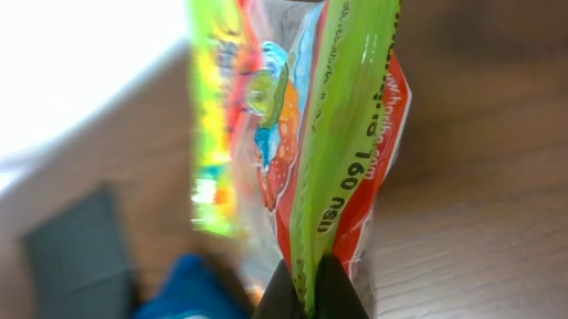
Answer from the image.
Estimate the real-world distance between pixel (x=412, y=64) and pixel (x=175, y=258).
About 20.9 centimeters.
Estimate the real-world distance between pixel (x=476, y=206) and pixel (x=411, y=316).
About 6.2 centimeters.
Estimate the real-world distance between pixel (x=459, y=222) and pixel (x=166, y=91).
About 20.4 centimeters.
Give the depth of pixel (x=412, y=64) relative to the camera.
About 15.7 centimeters.
Let me know the depth of pixel (x=148, y=219).
About 28.0 centimeters.
Which of pixel (x=411, y=316) and pixel (x=166, y=91) is the camera farther from?
Pixel (x=166, y=91).
What's the camera's distance to pixel (x=175, y=258)?
About 26.6 centimeters.
Range to pixel (x=459, y=222)?
About 15.1 centimeters.
